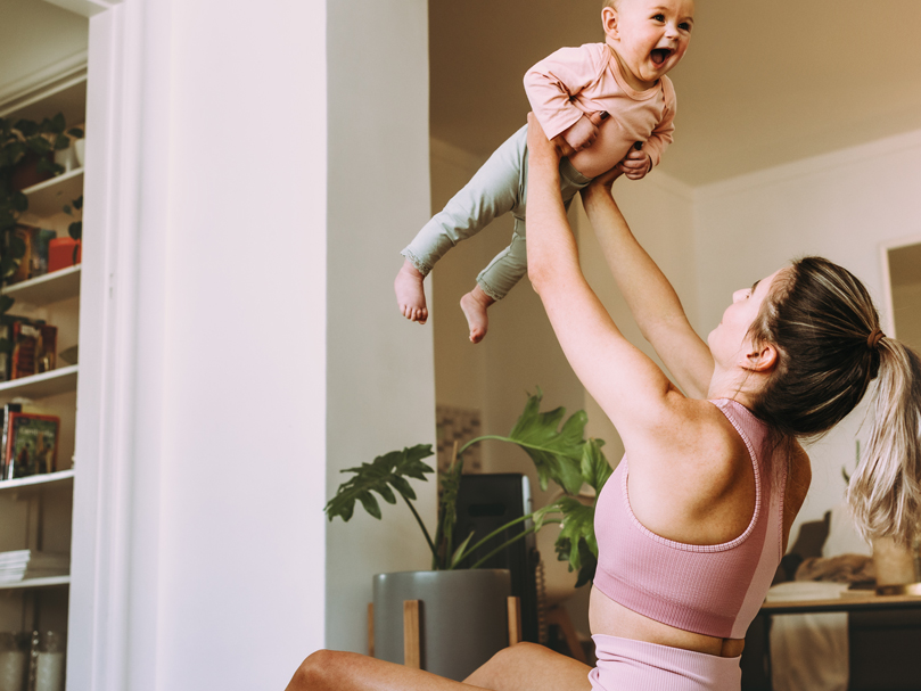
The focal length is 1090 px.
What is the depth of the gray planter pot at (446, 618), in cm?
270.3
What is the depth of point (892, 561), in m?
4.367
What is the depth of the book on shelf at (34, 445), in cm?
416.8
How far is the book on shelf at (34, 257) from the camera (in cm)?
440.6
